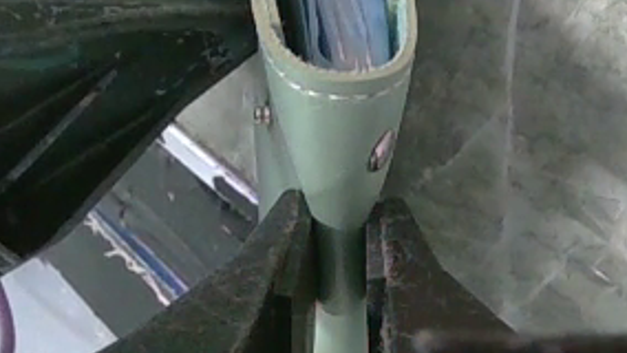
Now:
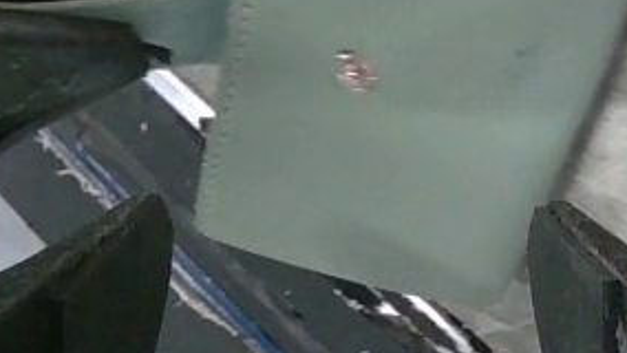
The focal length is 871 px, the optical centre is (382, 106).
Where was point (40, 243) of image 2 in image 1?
[107, 332]
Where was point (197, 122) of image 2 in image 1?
[212, 182]
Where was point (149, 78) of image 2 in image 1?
[167, 145]
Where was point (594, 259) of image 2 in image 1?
on the gripper
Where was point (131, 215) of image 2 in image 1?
on the gripper
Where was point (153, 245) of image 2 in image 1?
on the gripper
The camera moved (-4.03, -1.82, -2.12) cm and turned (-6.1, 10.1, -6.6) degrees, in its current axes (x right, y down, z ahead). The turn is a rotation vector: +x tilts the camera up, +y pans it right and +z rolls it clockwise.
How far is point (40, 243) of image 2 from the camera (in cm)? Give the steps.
Same point in image 1: (107, 332)
Lens distortion: small
Without the rotation = (107, 332) rotated by (6.1, -10.1, 6.6) degrees = (-87, 205)
Disparity in x = -87 - 40 = -127 px
Pixels from centre = -87 - 382 = -469 px
Depth = (focal length × move right - pixels from centre × move ahead) / disparity = (871 × (-4.03) - (-469) × (-2.12)) / (-127) = (-3510.13 - 994.28) / (-127) = -4504.41 / (-127) = 35.5 cm
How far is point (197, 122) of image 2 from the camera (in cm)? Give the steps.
Same point in image 1: (212, 182)
Lens distortion: small
Without the rotation = (212, 182) rotated by (6.1, -10.1, 6.6) degrees = (43, 60)
Disparity in x = 43 - 197 = -154 px
Pixels from centre = 43 - 382 = -339 px
Depth = (focal length × move right - pixels from centre × move ahead) / disparity = (871 × (-4.03) - (-339) × (-2.12)) / (-154) = (-3510.13 - 718.68) / (-154) = -4228.81 / (-154) = 27.5 cm
